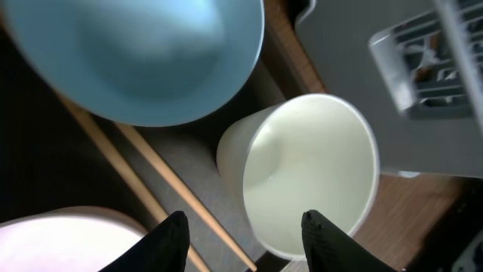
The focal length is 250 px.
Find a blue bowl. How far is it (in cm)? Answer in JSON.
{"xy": [143, 52], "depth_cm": 16.0}
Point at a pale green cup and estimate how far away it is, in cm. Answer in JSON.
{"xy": [303, 174], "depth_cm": 16.8}
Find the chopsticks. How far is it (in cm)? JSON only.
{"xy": [181, 191], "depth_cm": 17.5}
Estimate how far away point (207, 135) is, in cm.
17.9
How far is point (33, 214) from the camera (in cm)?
14.6
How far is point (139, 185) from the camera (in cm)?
16.5
